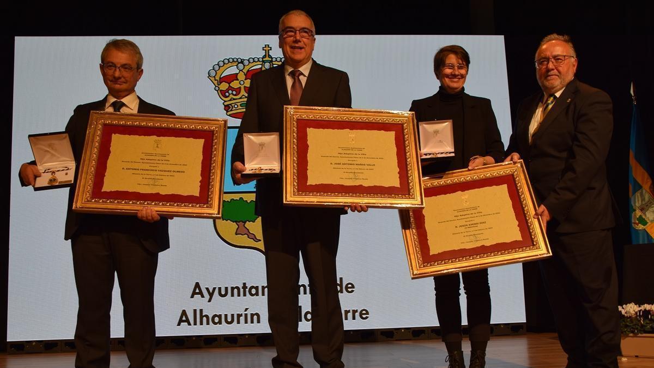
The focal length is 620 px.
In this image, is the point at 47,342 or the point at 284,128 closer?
the point at 284,128

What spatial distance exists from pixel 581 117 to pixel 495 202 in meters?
0.52

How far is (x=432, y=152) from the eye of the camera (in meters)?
2.59

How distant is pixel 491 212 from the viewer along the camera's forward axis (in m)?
2.64

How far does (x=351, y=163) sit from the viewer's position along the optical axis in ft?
8.21

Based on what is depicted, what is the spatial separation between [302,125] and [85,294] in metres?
1.12

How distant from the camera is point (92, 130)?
101 inches

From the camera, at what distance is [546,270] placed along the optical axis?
277 centimetres

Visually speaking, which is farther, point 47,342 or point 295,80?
point 47,342

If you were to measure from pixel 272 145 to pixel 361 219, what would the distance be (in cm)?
236

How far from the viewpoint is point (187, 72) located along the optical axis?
15.5ft

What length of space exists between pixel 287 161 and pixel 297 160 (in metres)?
0.05

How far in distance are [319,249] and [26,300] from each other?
2.87 meters

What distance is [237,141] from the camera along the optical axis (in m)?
2.61

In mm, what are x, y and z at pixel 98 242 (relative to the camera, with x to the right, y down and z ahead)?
(-944, 243, 2572)

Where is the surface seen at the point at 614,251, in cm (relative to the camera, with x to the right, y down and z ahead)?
(251, 58, 543)

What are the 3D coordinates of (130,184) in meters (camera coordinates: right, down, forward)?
(-0.80, 0.00, 2.52)

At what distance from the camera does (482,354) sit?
9.10 feet

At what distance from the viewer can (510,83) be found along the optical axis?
209 inches

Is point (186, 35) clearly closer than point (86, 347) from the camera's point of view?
No

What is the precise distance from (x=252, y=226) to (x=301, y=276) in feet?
1.78
